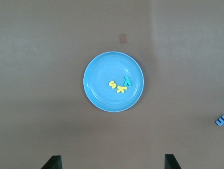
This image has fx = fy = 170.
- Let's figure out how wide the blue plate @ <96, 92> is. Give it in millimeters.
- 199 mm
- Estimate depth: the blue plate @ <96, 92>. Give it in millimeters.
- 592 mm
